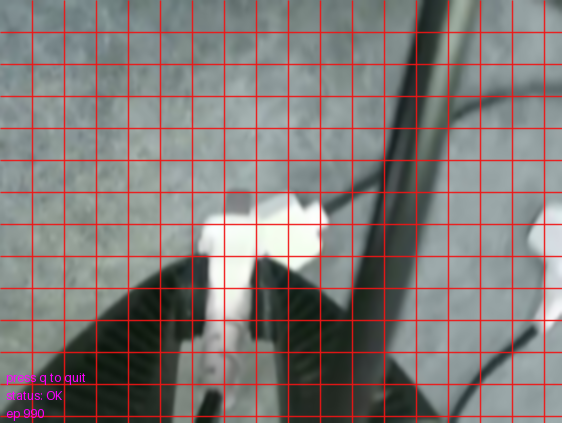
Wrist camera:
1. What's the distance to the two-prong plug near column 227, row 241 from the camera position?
5.6 inches
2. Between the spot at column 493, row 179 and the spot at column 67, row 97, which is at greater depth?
The spot at column 493, row 179
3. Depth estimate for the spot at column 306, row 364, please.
3.9 inches
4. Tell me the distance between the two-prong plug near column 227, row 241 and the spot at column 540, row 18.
6.4 inches
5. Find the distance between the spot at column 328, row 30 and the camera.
8.0 inches
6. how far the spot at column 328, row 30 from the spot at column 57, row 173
4.9 inches
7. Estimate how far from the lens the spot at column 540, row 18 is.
8.4 inches
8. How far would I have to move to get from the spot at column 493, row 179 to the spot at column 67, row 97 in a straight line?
7.3 inches
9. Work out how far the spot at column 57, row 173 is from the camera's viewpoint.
8.5 inches
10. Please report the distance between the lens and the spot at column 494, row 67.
8.6 inches
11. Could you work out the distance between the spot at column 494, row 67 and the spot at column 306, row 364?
6.7 inches
